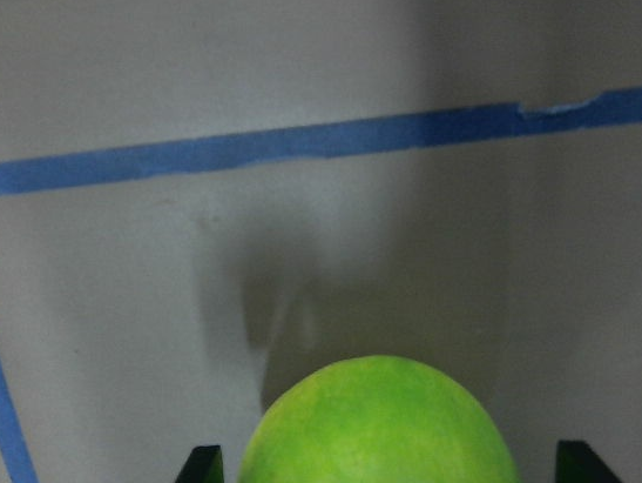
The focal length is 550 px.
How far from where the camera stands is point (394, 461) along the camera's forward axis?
131 millimetres

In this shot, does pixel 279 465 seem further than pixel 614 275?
No

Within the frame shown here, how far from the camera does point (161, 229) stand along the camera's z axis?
0.18 meters

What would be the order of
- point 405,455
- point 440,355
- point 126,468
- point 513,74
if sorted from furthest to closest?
1. point 126,468
2. point 440,355
3. point 513,74
4. point 405,455

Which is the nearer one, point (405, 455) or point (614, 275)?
point (405, 455)

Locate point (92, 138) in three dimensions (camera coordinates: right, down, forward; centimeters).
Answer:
(-7.1, -3.2, 17.5)

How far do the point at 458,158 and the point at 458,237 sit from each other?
0.084ft

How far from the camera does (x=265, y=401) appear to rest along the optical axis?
19.8 cm

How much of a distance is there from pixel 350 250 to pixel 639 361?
108 mm

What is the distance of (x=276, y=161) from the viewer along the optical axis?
0.569ft

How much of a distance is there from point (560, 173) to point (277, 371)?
0.379 feet

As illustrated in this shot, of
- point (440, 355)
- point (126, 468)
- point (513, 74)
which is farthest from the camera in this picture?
point (126, 468)

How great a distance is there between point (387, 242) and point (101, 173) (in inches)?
3.68

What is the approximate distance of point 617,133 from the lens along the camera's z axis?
0.538ft

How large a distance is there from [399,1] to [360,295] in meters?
0.09

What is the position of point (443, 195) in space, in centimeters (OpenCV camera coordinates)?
(3.9, -1.4, 17.2)

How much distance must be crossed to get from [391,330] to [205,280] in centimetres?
6.5

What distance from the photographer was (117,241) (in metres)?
0.18

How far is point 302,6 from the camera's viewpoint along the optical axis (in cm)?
16.1

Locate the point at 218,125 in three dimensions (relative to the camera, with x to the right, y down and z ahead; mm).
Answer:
(-31, -36, 172)

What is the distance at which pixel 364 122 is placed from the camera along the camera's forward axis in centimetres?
16.8

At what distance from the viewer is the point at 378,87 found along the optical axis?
165 mm

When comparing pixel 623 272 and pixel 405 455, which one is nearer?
pixel 405 455
